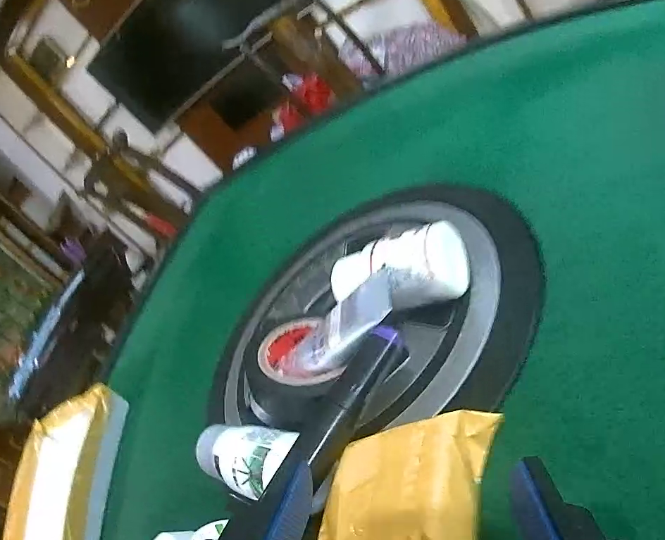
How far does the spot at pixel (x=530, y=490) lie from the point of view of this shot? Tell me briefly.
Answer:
84mm.
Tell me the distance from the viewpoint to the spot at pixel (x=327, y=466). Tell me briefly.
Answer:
141mm, roughly.
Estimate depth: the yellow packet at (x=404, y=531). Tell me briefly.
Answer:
Roughly 108mm from the viewpoint.
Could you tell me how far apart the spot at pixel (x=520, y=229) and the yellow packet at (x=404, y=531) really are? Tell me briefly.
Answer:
Estimated: 162mm.
